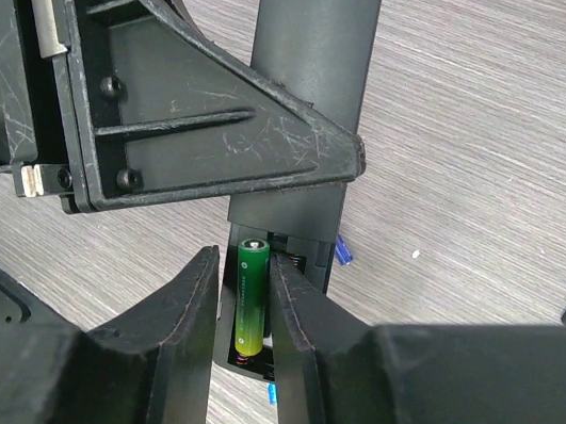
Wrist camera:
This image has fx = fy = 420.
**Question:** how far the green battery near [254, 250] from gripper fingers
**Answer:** 1.6 centimetres

